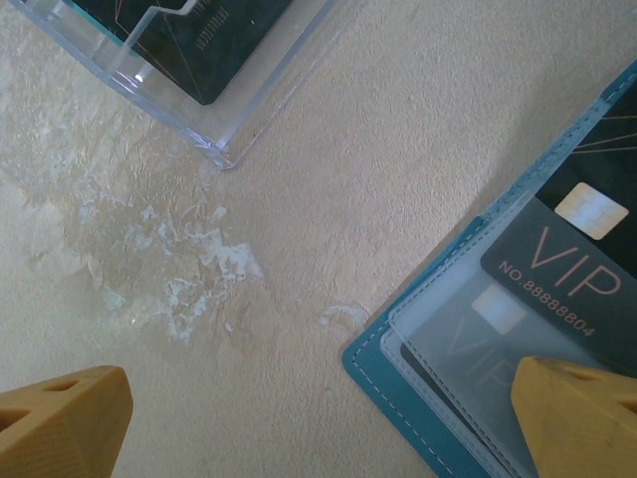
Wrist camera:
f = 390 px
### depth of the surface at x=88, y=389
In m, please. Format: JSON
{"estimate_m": 0.079}

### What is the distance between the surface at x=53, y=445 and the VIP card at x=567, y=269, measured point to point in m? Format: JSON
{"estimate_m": 0.116}

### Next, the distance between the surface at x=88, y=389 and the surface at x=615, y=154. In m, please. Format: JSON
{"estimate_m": 0.133}

